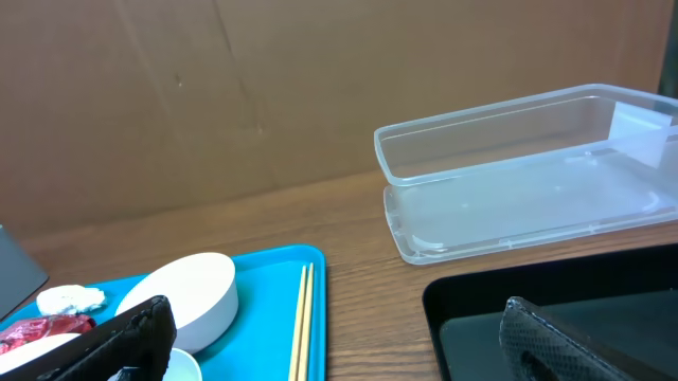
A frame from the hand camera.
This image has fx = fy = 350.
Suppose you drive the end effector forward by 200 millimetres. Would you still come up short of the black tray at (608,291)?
no
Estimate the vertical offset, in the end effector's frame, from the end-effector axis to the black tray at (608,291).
down by 127 millimetres
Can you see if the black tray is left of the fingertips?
no
